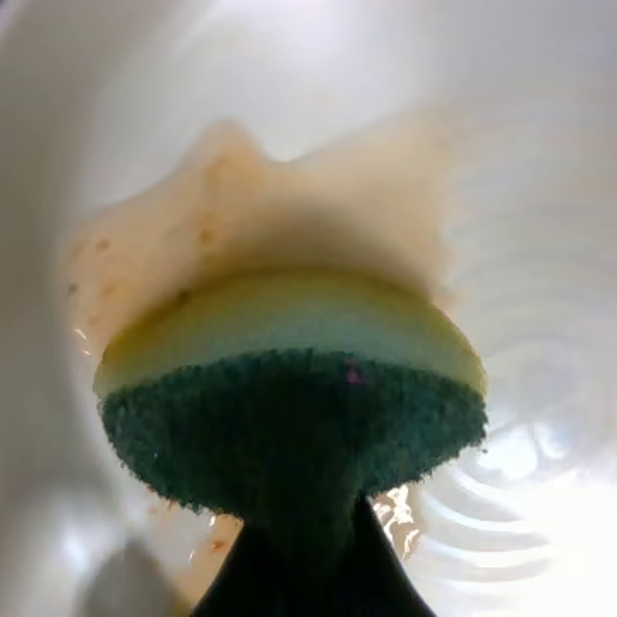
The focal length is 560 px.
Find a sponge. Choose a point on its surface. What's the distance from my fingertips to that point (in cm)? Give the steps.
Where the fingertips would meet: pixel (311, 507), depth ≈ 9.5 cm
Sponge: pixel (290, 388), depth ≈ 7.1 cm
Ahead = object depth - fingertip depth = 7.1 - 9.5 = -2.4 cm
Right of the fingertips ≈ -0.2 cm
Down from the fingertips ≈ -2.4 cm
Total distance = √(ahead² + right² + down²) = √((-2.4)² + (-0.2)² + (-2.4)²) = 3.4 cm
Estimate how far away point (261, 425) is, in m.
0.07
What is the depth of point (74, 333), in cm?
8.2
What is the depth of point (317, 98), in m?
0.08
